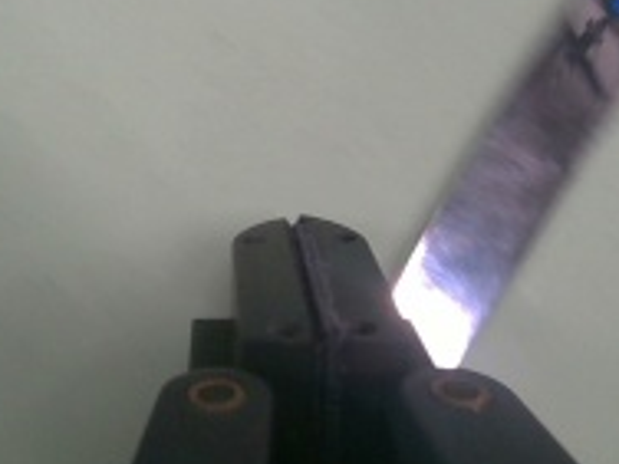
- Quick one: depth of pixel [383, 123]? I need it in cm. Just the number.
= 12.0
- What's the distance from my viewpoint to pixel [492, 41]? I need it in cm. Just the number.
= 12.3
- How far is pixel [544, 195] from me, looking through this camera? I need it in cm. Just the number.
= 12.0
